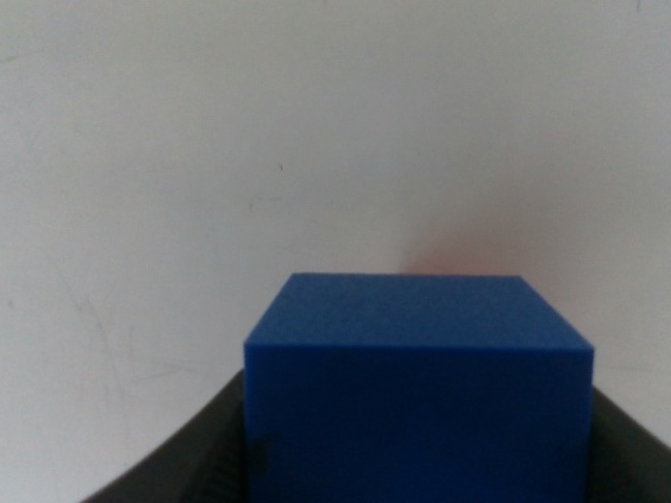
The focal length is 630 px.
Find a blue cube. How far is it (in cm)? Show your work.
Location: (414, 377)
Endpoints: (245, 388), (592, 388)
Span in pixels = 592 − 245 = 347 px
Physical span ≈ 5.6 cm
Distance from the camera = focal length × physical span / span in pixels = 630 × 5.6 / 347 = 10.2 cm
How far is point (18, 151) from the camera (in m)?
0.25
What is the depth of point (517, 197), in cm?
24.4
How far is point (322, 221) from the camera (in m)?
0.25
